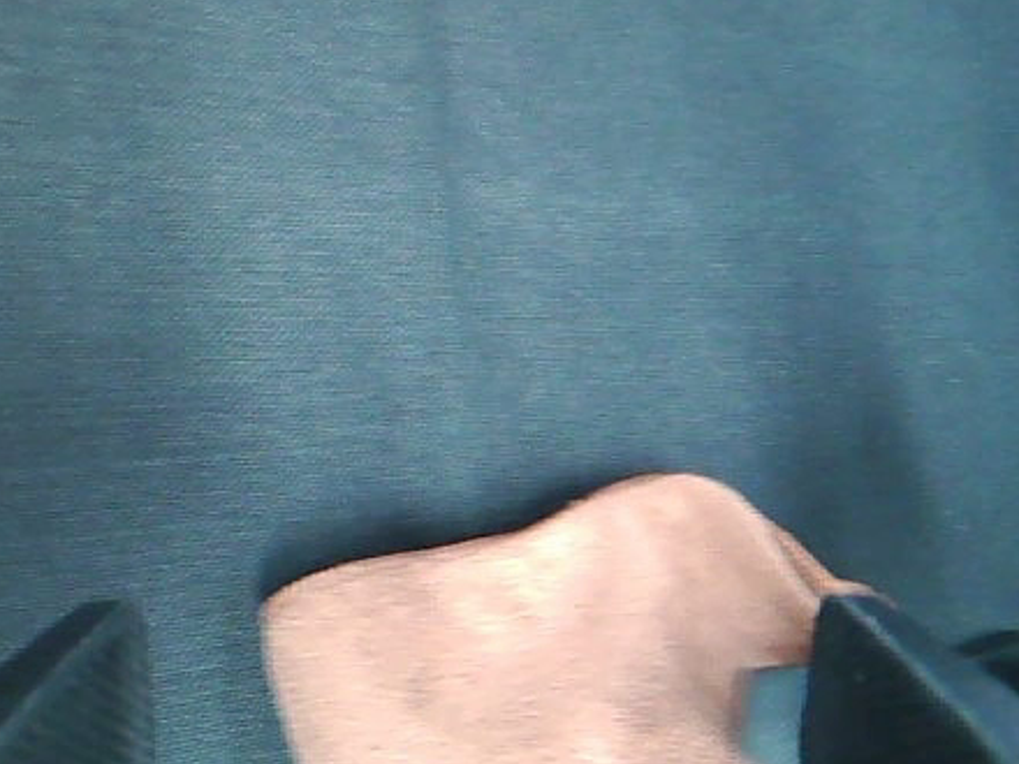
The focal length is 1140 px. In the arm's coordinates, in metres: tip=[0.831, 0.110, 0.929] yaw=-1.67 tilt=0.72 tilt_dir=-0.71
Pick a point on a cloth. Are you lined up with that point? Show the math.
Cloth: pixel (510, 707)
Going straight down, the gripper lands at: (120, 643)
Gap right in the picture ≈ 0.108 m
Gap up in the picture ≈ -0.016 m
Picture right, in the arm's axes = (cos(yaw), sin(yaw)) = (cos(-1.67), sin(-1.67)) = (-0.099, -0.995)
Picture up, in the arm's axes = (-sin(yaw), cos(yaw)) = (0.995, -0.099)
Move = gap right · picture right + gap up · picture up = 0.108 · (-0.099, -0.995) + (-0.016) · (0.995, -0.099) = (-0.027, -0.106) m
Target = tip + move = (0.831, 0.110) + (-0.027, -0.106) = (0.804, 0.004) m
Distance to move = √((-0.027)² + (-0.106)²) = 0.109 m
Lined up (within 0.02 m)? 0.109 ≥ 0.02, so no
